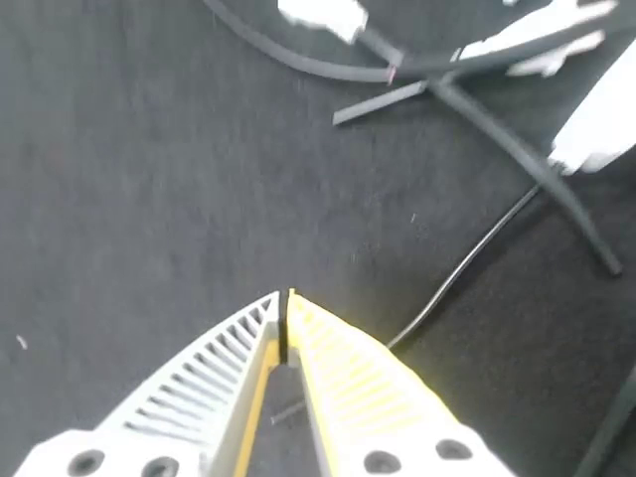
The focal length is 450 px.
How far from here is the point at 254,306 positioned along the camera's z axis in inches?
4.63

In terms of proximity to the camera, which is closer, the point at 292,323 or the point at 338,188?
the point at 292,323

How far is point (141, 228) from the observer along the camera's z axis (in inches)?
7.64

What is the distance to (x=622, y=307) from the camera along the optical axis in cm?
14.9

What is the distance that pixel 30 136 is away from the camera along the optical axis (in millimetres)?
218

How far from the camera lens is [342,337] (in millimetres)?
106

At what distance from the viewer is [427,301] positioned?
0.162 metres

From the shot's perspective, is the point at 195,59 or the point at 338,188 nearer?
the point at 338,188

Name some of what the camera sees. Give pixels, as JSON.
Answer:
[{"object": "thin cord", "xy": [467, 262]}]

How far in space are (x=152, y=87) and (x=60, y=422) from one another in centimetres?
14.8

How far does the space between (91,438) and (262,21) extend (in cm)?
18.4

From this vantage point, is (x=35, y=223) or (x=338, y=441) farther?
(x=35, y=223)

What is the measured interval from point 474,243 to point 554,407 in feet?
0.192

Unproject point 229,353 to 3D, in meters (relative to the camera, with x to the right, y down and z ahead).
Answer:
(-0.017, 0.027, 0.100)

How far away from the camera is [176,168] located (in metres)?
0.197

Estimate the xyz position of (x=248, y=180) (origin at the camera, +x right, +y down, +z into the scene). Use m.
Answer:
(-0.024, -0.022, 0.188)

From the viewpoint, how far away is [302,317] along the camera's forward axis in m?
0.115

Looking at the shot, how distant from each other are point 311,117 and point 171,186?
0.067 meters
